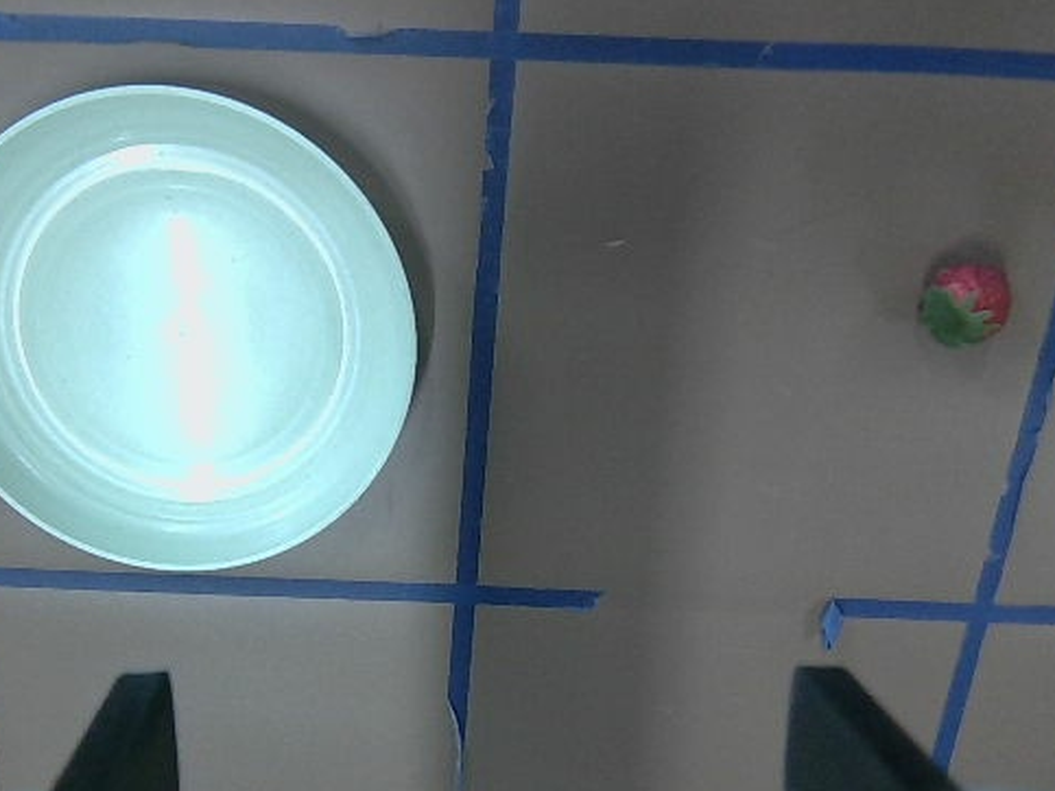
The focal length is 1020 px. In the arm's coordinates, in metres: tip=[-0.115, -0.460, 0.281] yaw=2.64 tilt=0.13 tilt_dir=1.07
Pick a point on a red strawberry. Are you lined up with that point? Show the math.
Red strawberry: at (964, 307)
Where the gripper would land: (446, 316)
Offset right in the picture ≈ 0.199 m
Offset up in the picture ≈ 0.004 m
Picture right, in the arm's axes = (cos(yaw), sin(yaw)) = (cos(2.64), sin(2.64)) = (-0.877, 0.481)
Picture up, in the arm's axes = (-sin(yaw), cos(yaw)) = (-0.481, -0.877)
Move = offset right × picture right + offset up × picture up = 0.199 × (-0.877, 0.481) + 0.004 × (-0.481, -0.877) = (-0.176, 0.092) m
Goal = tip + move = (-0.115, -0.460) + (-0.176, 0.092) = (-0.291, -0.368) m
Length of the move = √((-0.176)² + 0.092²) = 0.199 m
Lined up (within 0.02 m)? 0.199 ≥ 0.02, so no
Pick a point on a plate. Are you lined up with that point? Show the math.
Plate: at (167, 337)
Where the gripper would land: (446, 316)
Offset right in the picture ≈ -0.116 m
Offset up in the picture ≈ -0.005 m
Picture right, in the arm's axes = (cos(yaw), sin(yaw)) = (cos(2.64), sin(2.64)) = (-0.877, 0.481)
Picture up, in the arm's axes = (-sin(yaw), cos(yaw)) = (-0.481, -0.877)
Move = offset right × picture right + offset up × picture up = -0.116 × (-0.877, 0.481) + (-0.005) × (-0.481, -0.877) = (0.104, -0.051) m
Goal = tip + move = (-0.115, -0.460) + (0.104, -0.051) = (-0.011, -0.511) m
Length of the move = √(0.104² + (-0.051)²) = 0.116 m
Lined up (within 0.02 m)? 0.116 ≥ 0.02, so no
